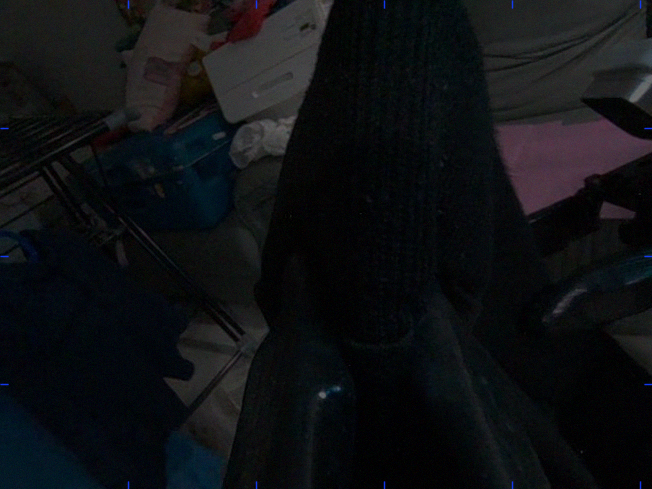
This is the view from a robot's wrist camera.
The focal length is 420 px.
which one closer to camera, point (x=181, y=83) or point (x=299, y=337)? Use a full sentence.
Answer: Between point (x=181, y=83) and point (x=299, y=337), the one that comes first in depth is point (x=299, y=337).
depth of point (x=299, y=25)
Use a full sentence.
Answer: Point (x=299, y=25) is at a depth of 97.4 centimetres.
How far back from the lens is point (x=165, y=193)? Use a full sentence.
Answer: Point (x=165, y=193) has a depth from the camera of 111.8 centimetres.
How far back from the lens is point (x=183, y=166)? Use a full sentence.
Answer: The distance from the camera to point (x=183, y=166) is 103.8 centimetres.
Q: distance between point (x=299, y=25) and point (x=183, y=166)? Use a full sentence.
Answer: Measured in 3D, the distance from point (x=299, y=25) to point (x=183, y=166) is 44.3 centimetres.
